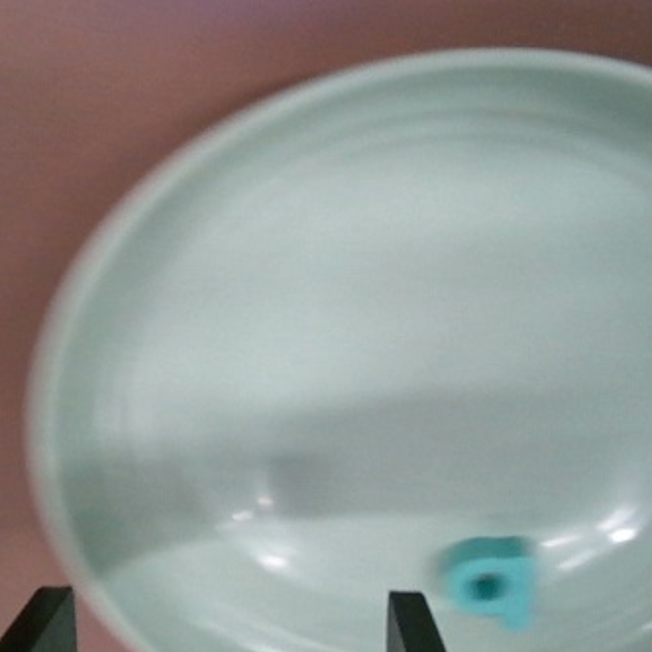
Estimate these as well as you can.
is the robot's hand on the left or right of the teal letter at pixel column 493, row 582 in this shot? Left.
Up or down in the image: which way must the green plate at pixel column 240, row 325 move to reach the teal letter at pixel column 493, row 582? Down.
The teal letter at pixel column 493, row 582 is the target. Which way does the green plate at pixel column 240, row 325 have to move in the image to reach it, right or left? Right.
